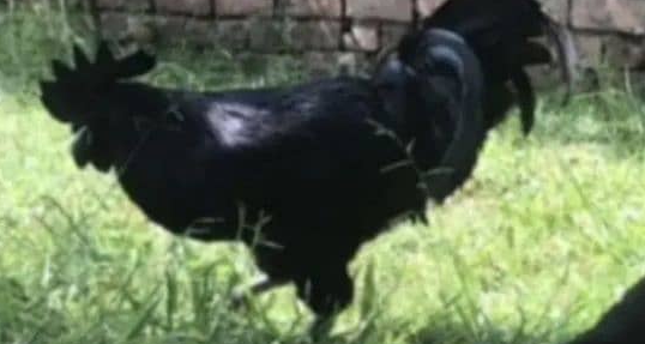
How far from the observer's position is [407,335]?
389 cm

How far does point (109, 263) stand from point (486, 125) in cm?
89

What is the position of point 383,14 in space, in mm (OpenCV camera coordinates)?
(235, -609, 7261)

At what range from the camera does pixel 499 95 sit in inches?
168

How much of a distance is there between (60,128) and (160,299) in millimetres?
2430

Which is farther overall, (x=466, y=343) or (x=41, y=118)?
(x=41, y=118)

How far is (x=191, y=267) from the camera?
406 centimetres

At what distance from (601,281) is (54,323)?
1322mm

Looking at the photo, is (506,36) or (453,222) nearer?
(506,36)

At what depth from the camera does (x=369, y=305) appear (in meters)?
3.97

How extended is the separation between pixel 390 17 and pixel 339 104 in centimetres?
337

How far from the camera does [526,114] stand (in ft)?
14.4

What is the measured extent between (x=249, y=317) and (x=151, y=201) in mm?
309

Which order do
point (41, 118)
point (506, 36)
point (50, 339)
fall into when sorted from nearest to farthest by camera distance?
point (50, 339)
point (506, 36)
point (41, 118)

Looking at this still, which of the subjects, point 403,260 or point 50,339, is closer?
point 50,339

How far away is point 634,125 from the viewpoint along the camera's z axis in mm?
5937

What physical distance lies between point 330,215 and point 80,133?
544 mm

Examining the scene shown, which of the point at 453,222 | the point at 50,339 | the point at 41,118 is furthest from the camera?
the point at 41,118

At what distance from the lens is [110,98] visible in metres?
3.85

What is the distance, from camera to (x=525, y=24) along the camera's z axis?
4192 mm

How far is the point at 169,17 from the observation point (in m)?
7.77

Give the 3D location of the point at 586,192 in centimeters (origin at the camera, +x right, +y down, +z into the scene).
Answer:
(72, 6, 512)

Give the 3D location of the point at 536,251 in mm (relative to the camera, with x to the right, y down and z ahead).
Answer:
(535, 198, 4671)
